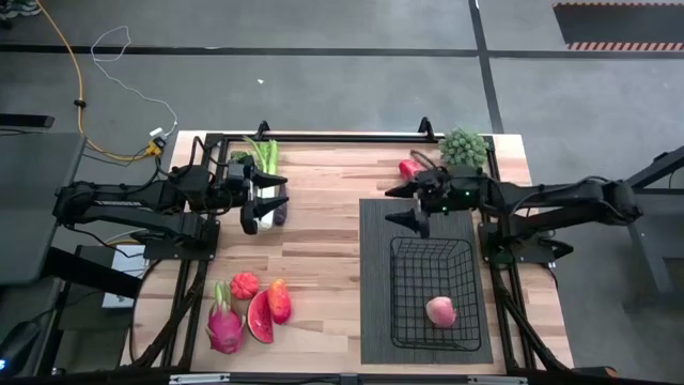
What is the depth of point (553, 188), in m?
0.722
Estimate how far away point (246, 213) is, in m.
0.698
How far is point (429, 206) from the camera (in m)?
0.787
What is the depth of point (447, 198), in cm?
77.0
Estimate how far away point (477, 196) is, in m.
0.740
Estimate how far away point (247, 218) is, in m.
0.691
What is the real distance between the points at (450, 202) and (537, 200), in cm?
17.7
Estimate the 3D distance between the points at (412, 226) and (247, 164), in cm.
40.4
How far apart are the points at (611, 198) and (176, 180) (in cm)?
89.5
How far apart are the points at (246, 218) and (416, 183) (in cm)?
41.4
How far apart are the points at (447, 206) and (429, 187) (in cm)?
7.9
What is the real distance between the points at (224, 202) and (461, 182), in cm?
50.4
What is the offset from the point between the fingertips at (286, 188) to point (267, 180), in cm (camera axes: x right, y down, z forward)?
-4.6, -2.0, 0.8
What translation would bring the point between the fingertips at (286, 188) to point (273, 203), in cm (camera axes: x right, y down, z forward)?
-2.6, 3.3, -2.8
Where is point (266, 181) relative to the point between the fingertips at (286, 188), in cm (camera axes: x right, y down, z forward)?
-4.9, -1.7, 1.1
